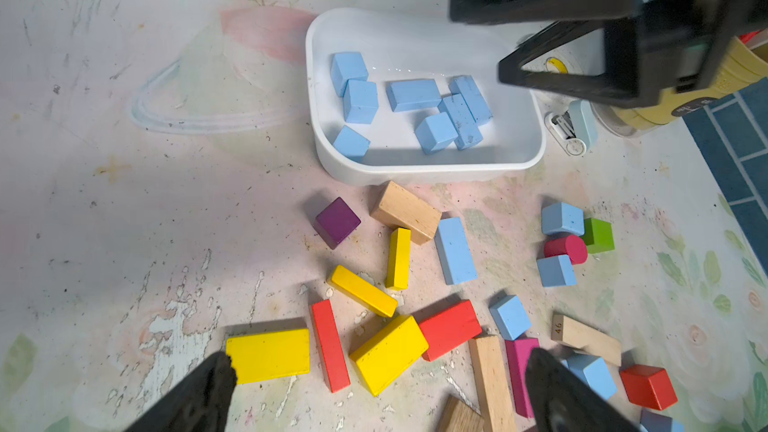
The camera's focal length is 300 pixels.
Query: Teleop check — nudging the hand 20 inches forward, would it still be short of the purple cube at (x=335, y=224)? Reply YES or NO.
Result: NO
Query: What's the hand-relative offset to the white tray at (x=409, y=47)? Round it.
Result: right by 1 inch, up by 2 inches, forward by 13 inches
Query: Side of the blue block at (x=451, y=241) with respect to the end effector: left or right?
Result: right
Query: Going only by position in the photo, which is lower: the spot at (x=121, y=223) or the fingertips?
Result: the fingertips
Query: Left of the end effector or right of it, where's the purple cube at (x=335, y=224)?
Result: left
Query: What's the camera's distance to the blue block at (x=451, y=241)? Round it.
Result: approx. 12 inches
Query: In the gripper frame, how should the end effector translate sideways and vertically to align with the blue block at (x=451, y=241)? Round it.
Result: right by 3 inches, down by 4 inches
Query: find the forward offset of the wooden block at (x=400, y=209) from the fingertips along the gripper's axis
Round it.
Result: approx. 7 inches
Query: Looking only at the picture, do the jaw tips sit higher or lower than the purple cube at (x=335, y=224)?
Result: lower
